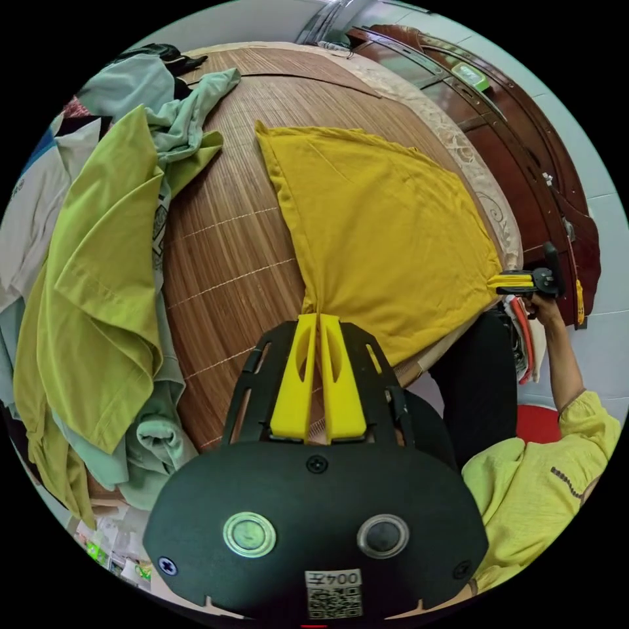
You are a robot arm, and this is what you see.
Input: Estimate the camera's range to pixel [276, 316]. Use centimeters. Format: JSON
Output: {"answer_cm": 20.8}
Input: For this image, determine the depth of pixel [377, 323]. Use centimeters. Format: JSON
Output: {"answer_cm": 23.8}
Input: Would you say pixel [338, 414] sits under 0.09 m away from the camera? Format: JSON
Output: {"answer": true}
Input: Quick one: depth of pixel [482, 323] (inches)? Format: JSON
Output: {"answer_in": 15.9}
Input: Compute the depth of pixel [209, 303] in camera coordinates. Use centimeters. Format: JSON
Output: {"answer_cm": 18.5}
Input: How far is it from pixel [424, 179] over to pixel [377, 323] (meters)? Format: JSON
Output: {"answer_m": 0.402}
